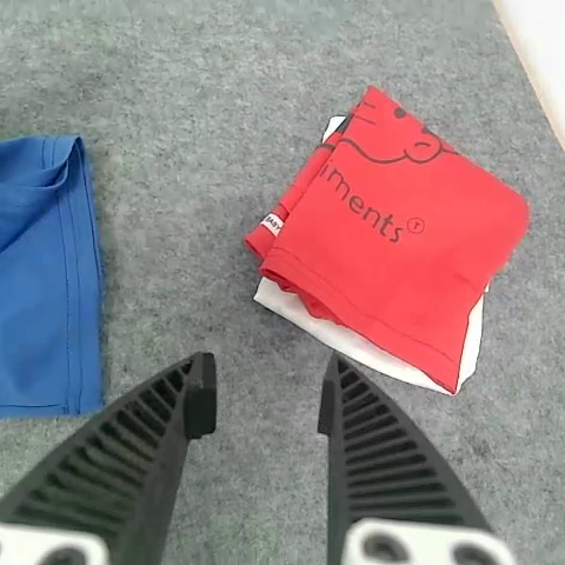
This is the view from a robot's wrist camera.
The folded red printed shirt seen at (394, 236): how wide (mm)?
169 mm
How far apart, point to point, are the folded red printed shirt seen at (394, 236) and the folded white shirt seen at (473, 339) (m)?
0.095 m
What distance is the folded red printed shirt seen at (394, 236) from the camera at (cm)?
35.8 cm
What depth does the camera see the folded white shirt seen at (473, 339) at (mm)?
376 mm
